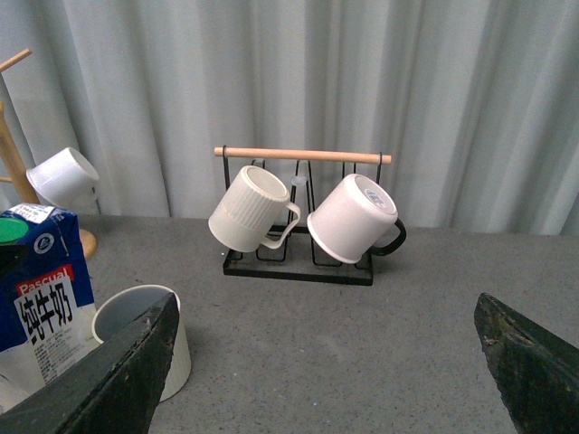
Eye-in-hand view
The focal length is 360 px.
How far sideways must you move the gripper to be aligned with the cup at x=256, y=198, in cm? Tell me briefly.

It's 5.2 centimetres to the left.

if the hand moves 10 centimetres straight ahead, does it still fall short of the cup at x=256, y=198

yes

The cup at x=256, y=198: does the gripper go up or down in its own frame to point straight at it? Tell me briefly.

Go down.

